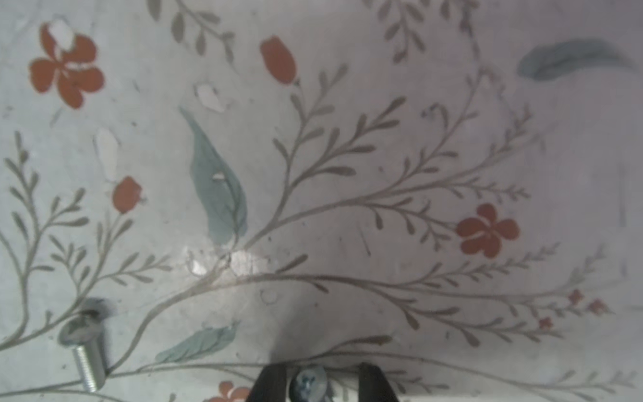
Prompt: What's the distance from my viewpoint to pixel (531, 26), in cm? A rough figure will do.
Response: 7

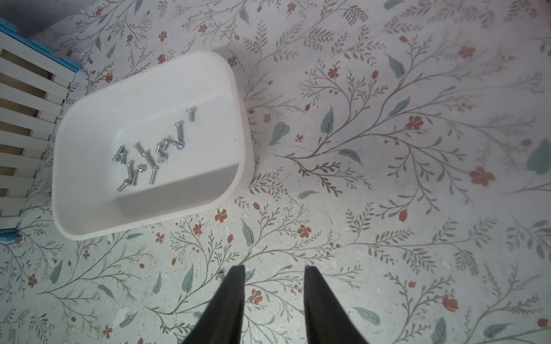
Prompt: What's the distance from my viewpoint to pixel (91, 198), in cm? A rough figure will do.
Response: 26

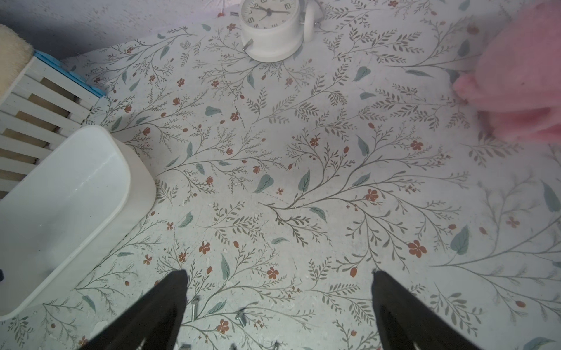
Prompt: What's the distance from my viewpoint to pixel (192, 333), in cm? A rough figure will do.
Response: 26

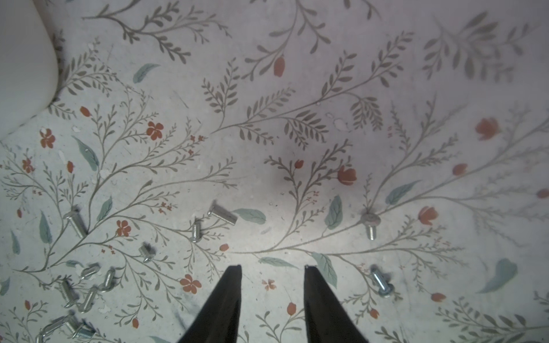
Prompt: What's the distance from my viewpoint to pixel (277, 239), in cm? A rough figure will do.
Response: 15

